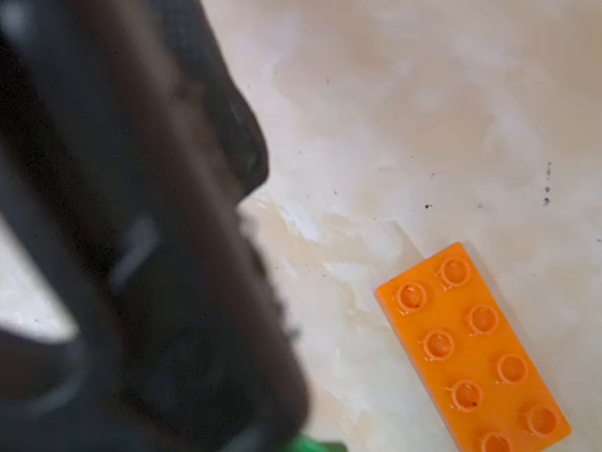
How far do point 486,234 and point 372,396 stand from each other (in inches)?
2.59

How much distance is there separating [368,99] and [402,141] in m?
0.02

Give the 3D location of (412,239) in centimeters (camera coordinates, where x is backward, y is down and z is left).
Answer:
(-21.7, 0.4, -3.8)

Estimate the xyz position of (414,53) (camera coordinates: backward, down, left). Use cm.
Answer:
(-23.2, -6.0, -4.1)

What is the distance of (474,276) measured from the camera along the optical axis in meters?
0.20

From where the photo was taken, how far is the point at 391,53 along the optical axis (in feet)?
0.76

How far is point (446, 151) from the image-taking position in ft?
0.73

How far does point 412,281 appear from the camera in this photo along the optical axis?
203mm

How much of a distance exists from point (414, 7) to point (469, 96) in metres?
0.04

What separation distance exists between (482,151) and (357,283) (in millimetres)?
64

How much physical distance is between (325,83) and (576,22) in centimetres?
9.4

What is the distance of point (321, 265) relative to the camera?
0.701 feet

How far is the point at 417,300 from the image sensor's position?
0.20 meters

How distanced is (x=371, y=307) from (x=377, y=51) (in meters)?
0.09

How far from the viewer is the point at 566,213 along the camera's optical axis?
0.725 ft

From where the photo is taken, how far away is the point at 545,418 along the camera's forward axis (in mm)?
196

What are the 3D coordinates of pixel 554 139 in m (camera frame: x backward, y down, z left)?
(-0.227, -0.029, -0.088)

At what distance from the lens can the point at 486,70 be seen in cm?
23.1
